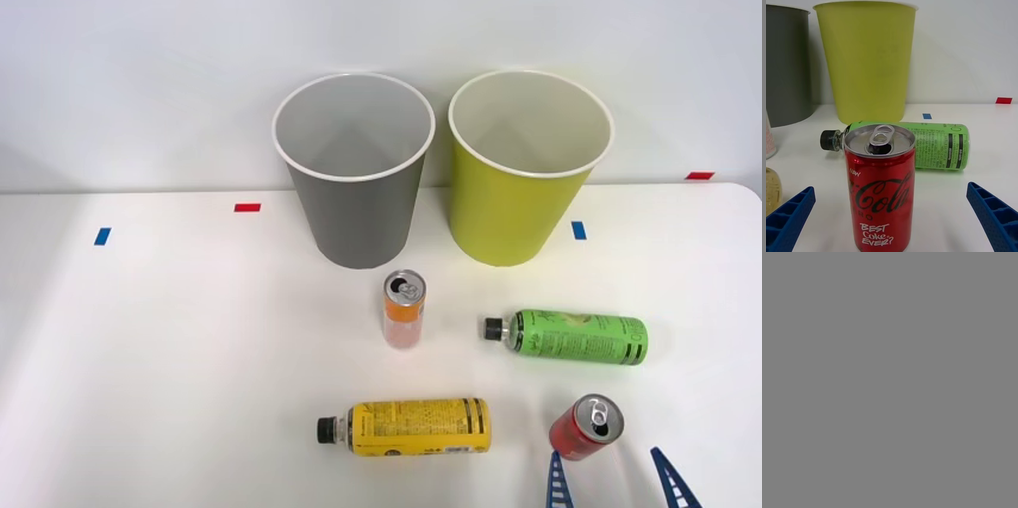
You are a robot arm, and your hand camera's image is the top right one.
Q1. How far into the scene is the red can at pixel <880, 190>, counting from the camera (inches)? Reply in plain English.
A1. It's about 5.4 inches away.

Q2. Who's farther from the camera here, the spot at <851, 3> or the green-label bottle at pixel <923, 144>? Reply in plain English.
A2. My answer is the spot at <851, 3>.

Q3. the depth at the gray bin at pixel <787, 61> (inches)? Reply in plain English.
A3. Maybe 16.0 inches.

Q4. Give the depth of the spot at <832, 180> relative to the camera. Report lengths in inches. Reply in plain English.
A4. Roughly 10.7 inches from the viewpoint.

